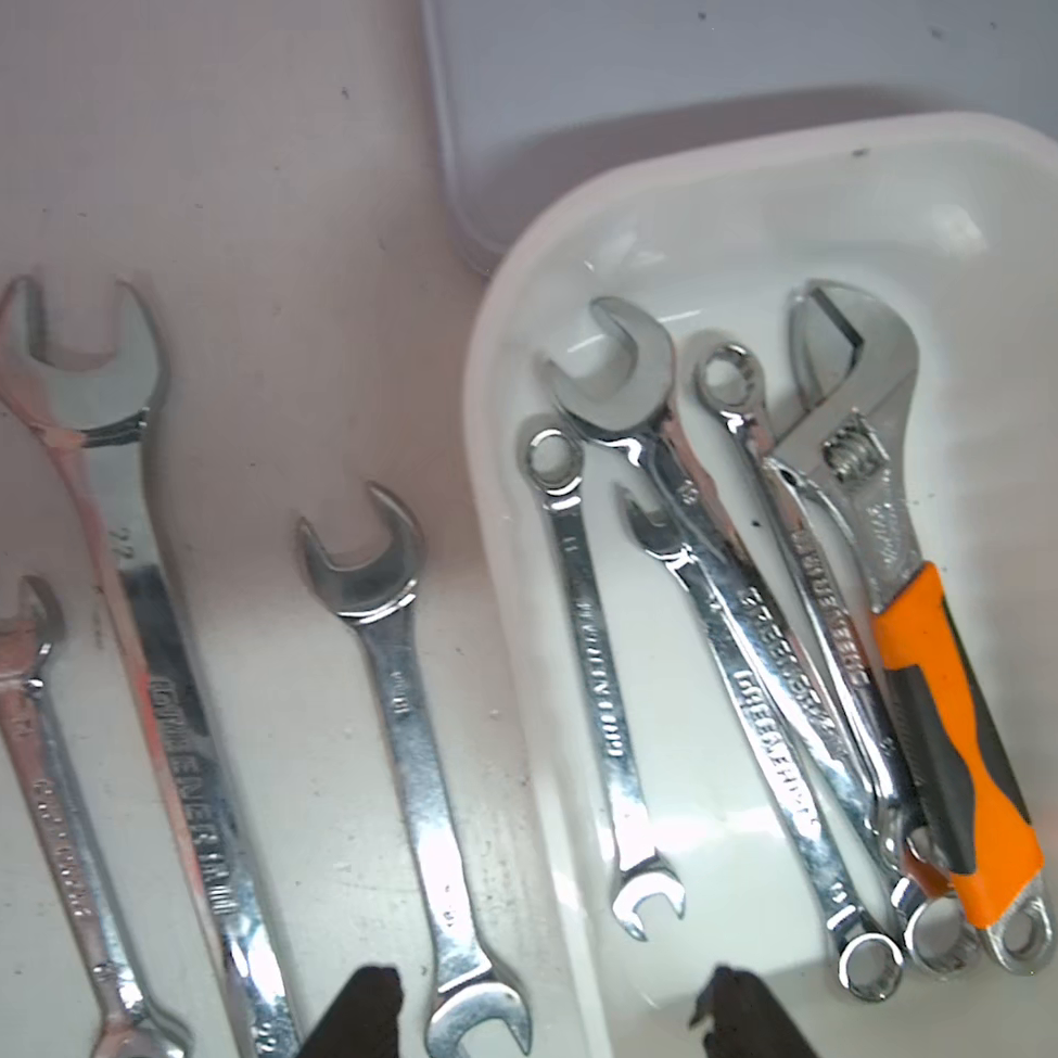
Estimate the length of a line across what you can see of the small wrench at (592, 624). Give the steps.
Real size ~ 14.3 cm
Endpoints: (551, 420), (647, 899)
Size in pixels = sqrt((647 - 551)**2 + (899 - 420)**2) = 489 px
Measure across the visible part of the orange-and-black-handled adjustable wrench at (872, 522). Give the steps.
Real size ~ 19.1 cm
Endpoints: (813, 282), (970, 922)
Size in pixels = sqrt((970 - 813)**2 + (922 - 282)**2) = 659 px
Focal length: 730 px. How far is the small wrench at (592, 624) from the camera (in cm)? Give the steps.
Depth = focal length * real size / size in pixels = 730 * 14.3 / 489 = 21.3 cm
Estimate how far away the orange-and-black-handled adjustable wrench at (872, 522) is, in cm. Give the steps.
Depth = focal length * real size / size in pixels = 730 * 19.1 / 659 = 21.2 cm
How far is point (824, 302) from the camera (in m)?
0.218
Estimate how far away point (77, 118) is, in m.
0.195
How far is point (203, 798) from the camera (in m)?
0.209
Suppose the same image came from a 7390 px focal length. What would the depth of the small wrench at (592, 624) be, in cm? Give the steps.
Depth = focal length * real size / size in pixels = 7390 * 14.3 / 489 = 216.1 cm
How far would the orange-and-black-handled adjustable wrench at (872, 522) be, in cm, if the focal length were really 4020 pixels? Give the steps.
Depth = focal length * real size / size in pixels = 4020 * 19.1 / 659 = 116.5 cm
